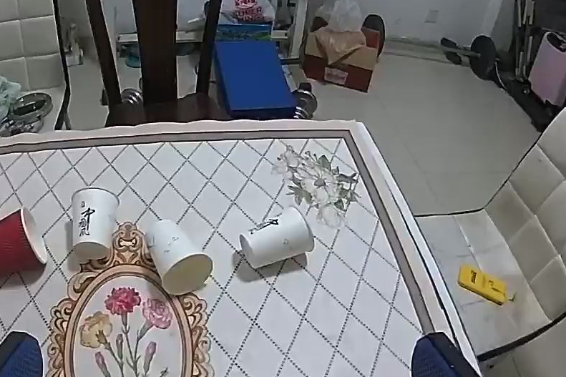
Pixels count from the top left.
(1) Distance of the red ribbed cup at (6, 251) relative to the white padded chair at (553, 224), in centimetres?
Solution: About 117.3 cm.
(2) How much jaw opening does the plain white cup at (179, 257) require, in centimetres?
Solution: About 6.1 cm.
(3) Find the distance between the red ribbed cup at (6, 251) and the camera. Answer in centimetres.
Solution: About 55.0 cm.
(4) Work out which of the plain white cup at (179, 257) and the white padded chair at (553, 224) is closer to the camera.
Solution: The plain white cup.
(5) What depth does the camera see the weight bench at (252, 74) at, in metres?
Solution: About 1.869 m.
